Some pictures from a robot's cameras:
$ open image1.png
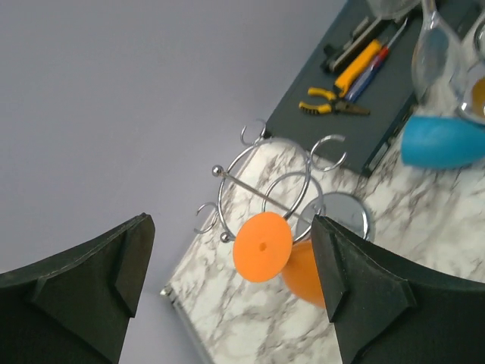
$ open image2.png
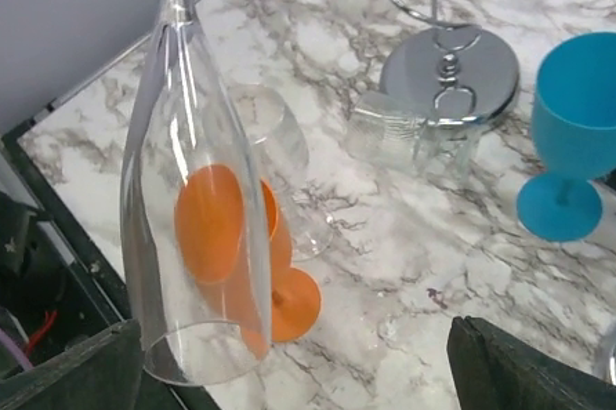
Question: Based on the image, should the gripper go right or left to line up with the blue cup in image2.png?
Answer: right

